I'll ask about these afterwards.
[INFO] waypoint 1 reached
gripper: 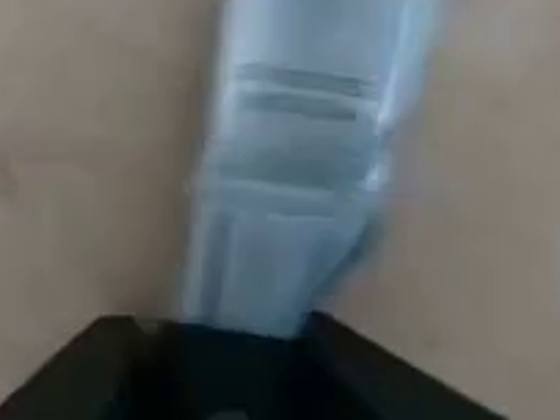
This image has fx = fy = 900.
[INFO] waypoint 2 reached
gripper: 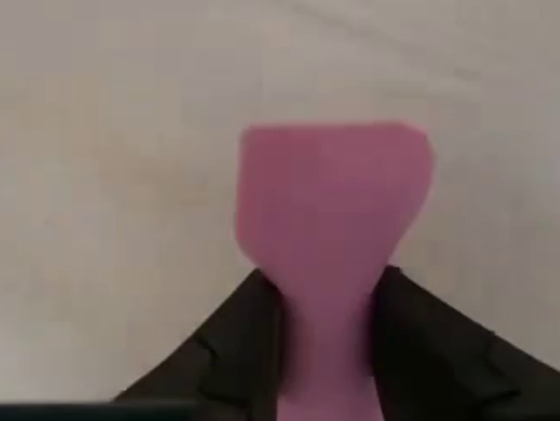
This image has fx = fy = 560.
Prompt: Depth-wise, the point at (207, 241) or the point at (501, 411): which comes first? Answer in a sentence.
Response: Between the point at (207, 241) and the point at (501, 411), the lens is nearest to the point at (501, 411).

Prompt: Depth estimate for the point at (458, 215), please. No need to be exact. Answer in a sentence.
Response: In this image, the depth of the point at (458, 215) is roughly 138 mm.

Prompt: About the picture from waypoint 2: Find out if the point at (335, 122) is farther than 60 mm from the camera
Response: Yes

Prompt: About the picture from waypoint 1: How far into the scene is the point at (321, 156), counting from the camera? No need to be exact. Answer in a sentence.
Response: The range from the camera to the point at (321, 156) is 93 mm.

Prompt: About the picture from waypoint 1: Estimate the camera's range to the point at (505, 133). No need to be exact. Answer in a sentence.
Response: The point at (505, 133) is at a depth of 104 mm.

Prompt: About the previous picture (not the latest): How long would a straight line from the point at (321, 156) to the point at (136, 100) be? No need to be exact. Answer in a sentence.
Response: The Euclidean distance from the point at (321, 156) to the point at (136, 100) measures 20 mm.

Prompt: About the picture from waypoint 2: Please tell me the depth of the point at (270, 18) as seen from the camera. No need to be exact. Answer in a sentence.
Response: Seen from the camera, the point at (270, 18) lies at a depth of 137 mm.

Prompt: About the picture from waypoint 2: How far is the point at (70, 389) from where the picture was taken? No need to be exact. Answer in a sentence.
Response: Along the camera's viewing axis, the point at (70, 389) is 150 mm out.

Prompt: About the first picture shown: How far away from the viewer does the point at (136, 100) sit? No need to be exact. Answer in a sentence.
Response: From where the picture was taken, the point at (136, 100) is about 90 mm away.

